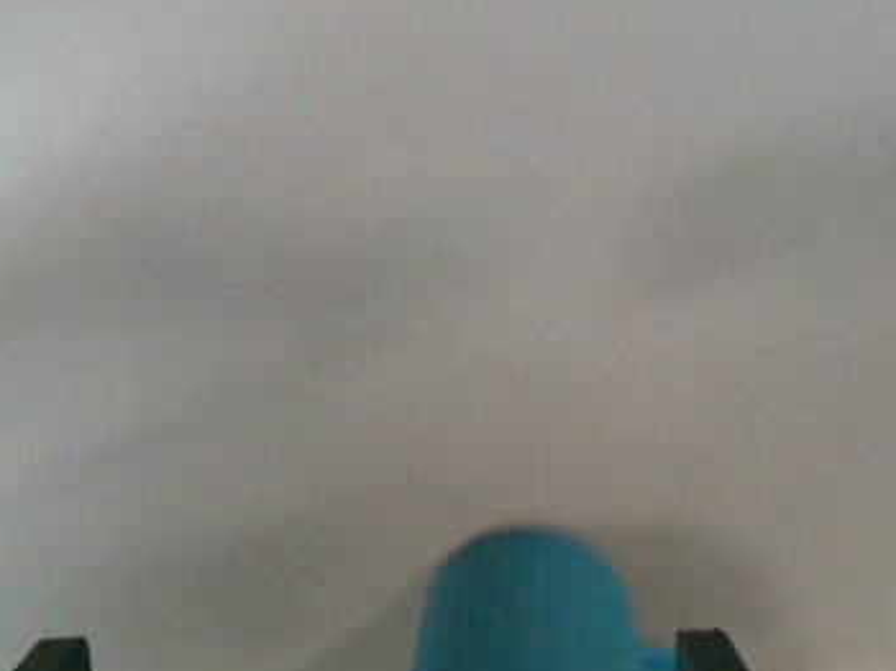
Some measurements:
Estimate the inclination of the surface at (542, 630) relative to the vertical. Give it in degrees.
4
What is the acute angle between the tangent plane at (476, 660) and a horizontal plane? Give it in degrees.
85
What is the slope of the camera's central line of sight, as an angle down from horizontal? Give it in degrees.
69
